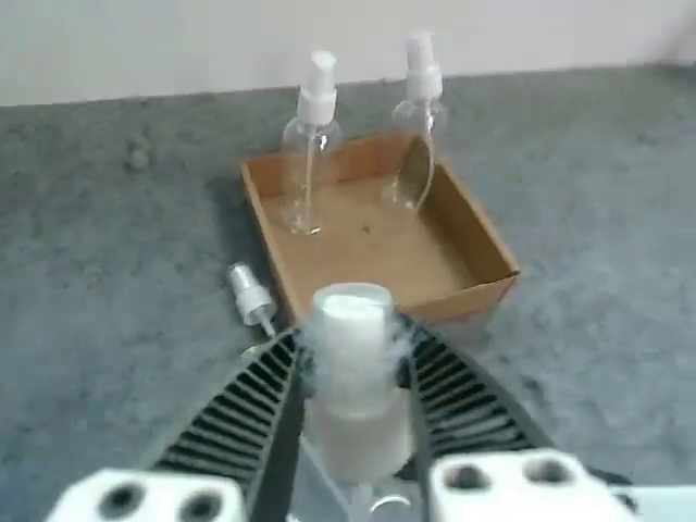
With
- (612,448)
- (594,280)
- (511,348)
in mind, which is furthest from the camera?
(594,280)

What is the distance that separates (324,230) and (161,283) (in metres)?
0.142

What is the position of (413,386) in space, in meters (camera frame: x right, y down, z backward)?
(0.014, 0.027, -0.105)

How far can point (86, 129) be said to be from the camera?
0.478 meters

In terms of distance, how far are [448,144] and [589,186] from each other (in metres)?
0.148

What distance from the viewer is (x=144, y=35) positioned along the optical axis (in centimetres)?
47.4

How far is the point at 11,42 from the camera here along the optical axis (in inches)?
17.58

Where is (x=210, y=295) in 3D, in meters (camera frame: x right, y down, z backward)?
(-0.104, 0.026, -0.374)

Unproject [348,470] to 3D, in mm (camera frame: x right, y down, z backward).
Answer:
(0, 56, -132)

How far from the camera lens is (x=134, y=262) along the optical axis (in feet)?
1.269

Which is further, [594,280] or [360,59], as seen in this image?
[360,59]

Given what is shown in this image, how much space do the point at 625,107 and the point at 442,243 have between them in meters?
0.336

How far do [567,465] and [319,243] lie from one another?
0.355 m

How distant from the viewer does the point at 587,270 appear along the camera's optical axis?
1.407ft

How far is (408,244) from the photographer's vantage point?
16.97 inches

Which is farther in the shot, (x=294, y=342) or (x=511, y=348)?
(x=511, y=348)

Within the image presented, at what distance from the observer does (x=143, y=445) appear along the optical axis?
30.1 centimetres

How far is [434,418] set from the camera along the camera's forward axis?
9.3 centimetres

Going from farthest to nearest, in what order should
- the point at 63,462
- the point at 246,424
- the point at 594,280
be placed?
the point at 594,280, the point at 63,462, the point at 246,424

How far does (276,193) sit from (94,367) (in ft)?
0.685

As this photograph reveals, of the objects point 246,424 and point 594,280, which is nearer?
point 246,424

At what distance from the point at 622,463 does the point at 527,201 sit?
0.244 metres

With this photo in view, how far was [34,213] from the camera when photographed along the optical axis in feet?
1.345
